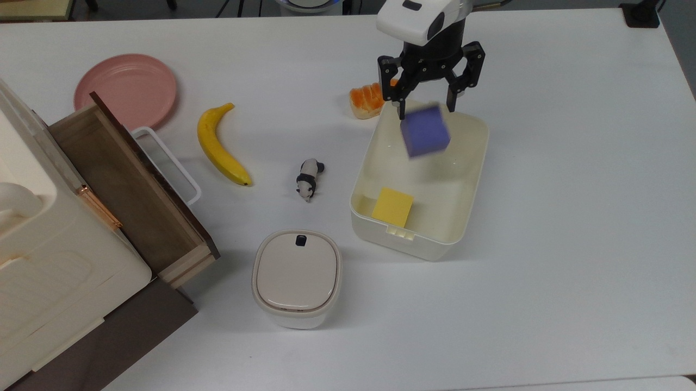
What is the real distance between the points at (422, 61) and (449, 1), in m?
0.117
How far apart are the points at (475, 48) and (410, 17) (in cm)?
15.9
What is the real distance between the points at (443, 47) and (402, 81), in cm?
9.4
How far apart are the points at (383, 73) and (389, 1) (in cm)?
11.4
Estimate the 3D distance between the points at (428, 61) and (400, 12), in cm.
12.0
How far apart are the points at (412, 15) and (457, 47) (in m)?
0.103
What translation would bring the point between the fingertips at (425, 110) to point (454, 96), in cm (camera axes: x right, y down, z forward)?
3.8, -1.5, -2.8
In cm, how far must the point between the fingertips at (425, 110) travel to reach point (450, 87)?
5.0
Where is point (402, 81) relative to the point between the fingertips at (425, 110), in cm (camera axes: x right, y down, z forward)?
-4.0, -3.2, -5.2
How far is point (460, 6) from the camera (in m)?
0.547
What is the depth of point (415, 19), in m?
0.524
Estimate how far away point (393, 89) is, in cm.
68.2
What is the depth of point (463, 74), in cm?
69.2
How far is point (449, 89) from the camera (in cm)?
70.6
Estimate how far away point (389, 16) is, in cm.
53.5
